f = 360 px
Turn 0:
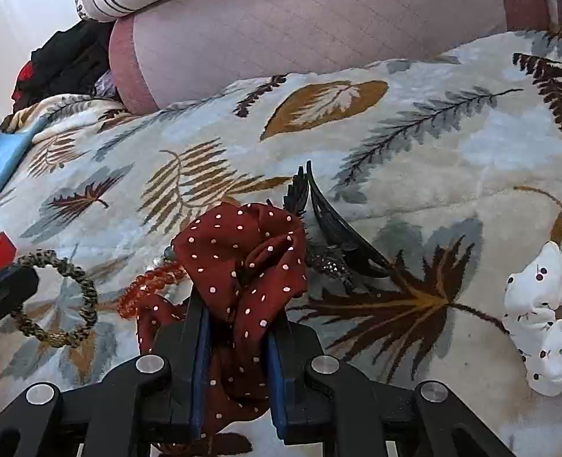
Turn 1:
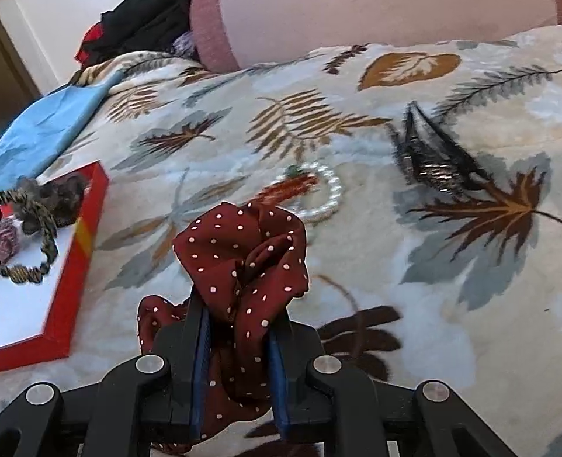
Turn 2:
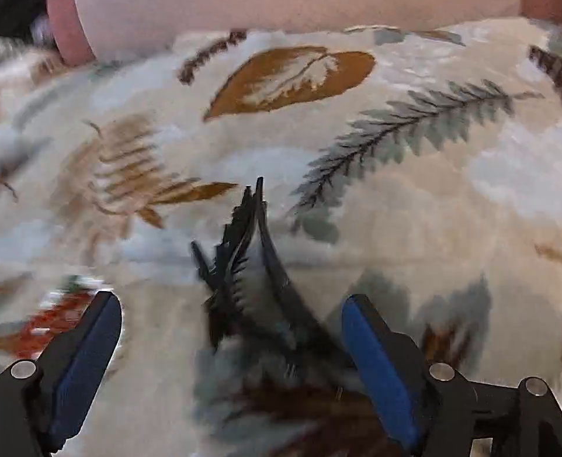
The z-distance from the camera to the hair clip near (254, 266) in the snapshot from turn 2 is 19.5 centimetres.
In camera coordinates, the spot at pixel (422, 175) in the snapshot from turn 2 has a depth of 21.5 centimetres.
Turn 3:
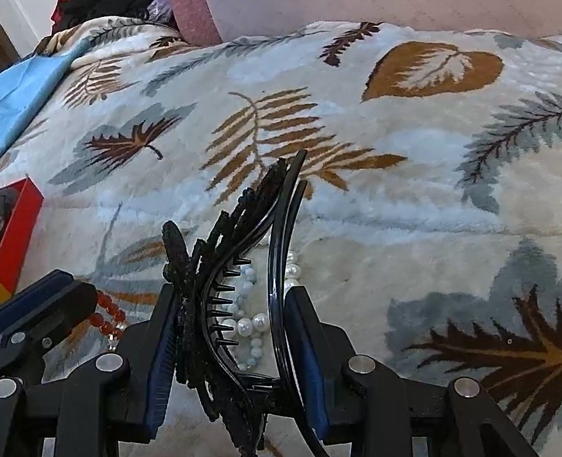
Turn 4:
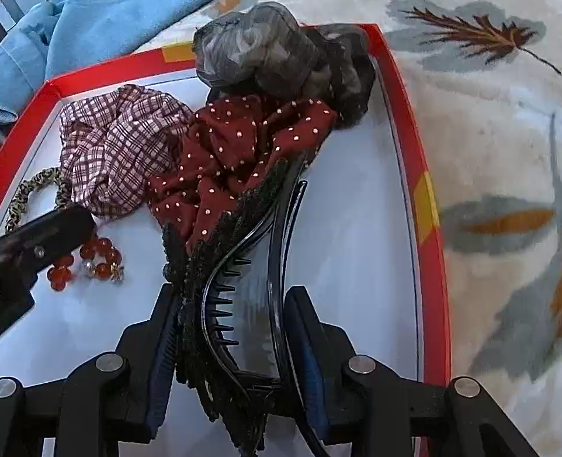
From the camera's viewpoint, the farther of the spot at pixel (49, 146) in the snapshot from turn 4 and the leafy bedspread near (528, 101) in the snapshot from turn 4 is the spot at pixel (49, 146) in the snapshot from turn 4.
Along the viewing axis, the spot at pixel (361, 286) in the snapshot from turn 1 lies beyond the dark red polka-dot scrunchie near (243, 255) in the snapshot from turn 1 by 10.7 centimetres.
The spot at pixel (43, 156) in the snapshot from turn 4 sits 21.7 centimetres from the camera.
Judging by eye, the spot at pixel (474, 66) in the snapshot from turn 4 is 20.2 centimetres from the camera.
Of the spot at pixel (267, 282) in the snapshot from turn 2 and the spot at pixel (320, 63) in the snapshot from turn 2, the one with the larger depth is the spot at pixel (320, 63) in the snapshot from turn 2.
